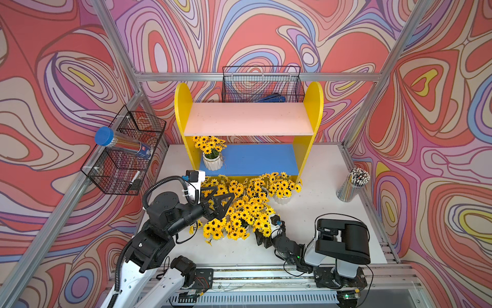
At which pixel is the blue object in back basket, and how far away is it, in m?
(276, 98), 0.902 m
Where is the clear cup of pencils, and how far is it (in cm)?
(356, 179), 83.8 cm
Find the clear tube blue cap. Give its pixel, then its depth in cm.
(105, 136), 63.9 cm
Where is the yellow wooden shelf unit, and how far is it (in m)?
(301, 120), 0.744 m
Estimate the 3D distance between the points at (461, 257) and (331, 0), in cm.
99.4
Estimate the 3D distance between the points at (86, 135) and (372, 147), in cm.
127.2
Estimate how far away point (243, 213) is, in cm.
76.2
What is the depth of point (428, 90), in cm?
69.1
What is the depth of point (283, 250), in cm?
65.1
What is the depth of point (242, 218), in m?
0.75
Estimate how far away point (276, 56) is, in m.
0.87
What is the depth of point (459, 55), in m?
0.59
